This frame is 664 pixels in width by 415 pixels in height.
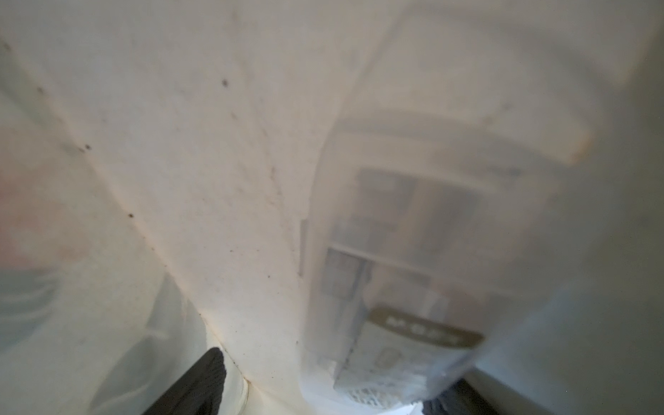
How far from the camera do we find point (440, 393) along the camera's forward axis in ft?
0.249

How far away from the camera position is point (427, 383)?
6.8 cm

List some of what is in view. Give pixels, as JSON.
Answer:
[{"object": "clear compass set case", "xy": [412, 288]}]

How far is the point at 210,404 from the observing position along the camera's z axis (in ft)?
0.254

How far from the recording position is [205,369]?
2.95 inches
